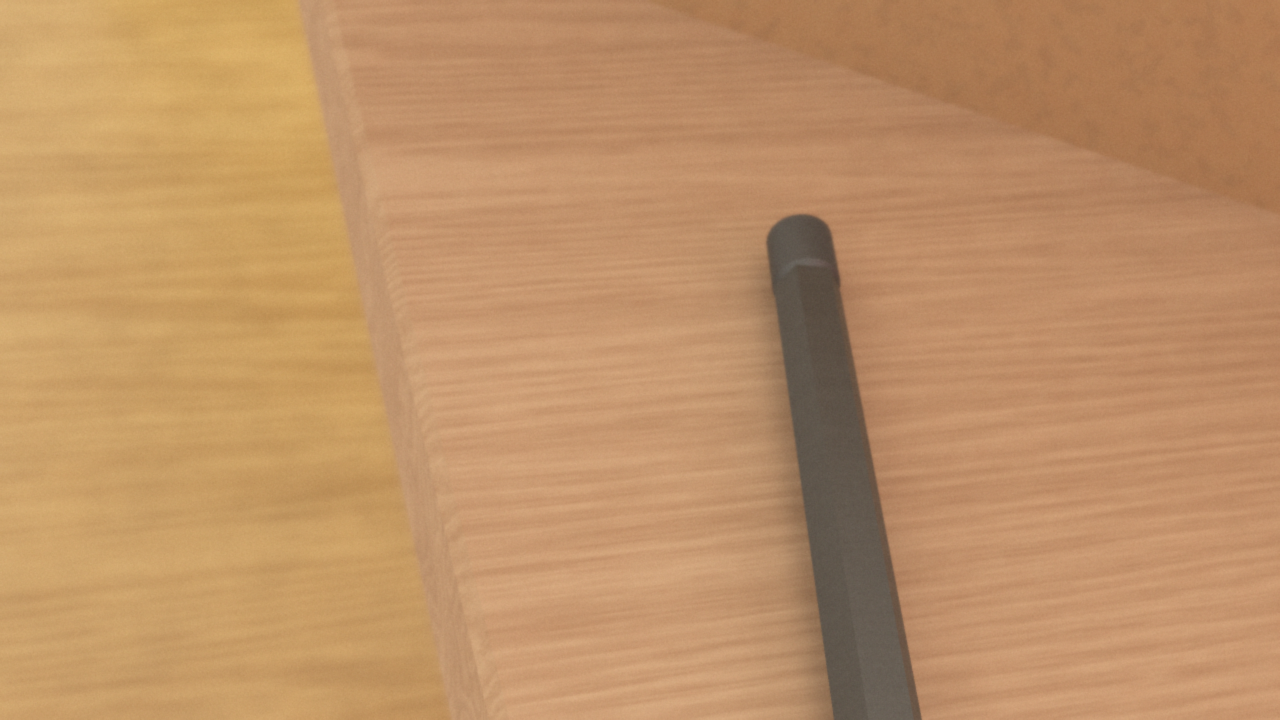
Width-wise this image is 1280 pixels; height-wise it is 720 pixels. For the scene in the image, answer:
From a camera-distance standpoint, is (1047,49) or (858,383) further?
(1047,49)

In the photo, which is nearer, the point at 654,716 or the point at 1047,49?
the point at 654,716

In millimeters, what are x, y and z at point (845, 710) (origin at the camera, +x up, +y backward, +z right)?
(-41, -187, 24)

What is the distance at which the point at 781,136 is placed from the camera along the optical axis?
0.959ft

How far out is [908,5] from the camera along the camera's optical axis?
301mm

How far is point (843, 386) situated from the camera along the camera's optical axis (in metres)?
0.23

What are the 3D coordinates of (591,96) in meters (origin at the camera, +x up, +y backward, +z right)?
(0.049, -0.295, -0.009)

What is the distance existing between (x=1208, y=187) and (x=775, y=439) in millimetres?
117

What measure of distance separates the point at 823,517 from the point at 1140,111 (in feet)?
0.42

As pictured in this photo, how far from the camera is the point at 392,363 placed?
0.825 ft

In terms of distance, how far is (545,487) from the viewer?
0.715 ft

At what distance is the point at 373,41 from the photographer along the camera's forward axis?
0.983 ft

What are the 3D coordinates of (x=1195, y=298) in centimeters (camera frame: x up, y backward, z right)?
(1.0, -27.0, 9.4)

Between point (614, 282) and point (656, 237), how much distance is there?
0.01 m

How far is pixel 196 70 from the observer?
4.528 ft

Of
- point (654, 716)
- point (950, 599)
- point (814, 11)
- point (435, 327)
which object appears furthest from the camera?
point (814, 11)

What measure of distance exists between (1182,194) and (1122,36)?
32mm

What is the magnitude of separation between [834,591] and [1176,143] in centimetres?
13.9

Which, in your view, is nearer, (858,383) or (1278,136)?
(858,383)

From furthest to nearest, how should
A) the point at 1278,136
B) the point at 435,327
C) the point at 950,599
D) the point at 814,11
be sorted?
the point at 814,11 > the point at 1278,136 > the point at 435,327 > the point at 950,599

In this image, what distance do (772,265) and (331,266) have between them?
985mm

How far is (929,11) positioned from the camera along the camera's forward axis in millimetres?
300

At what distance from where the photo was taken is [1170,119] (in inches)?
11.49
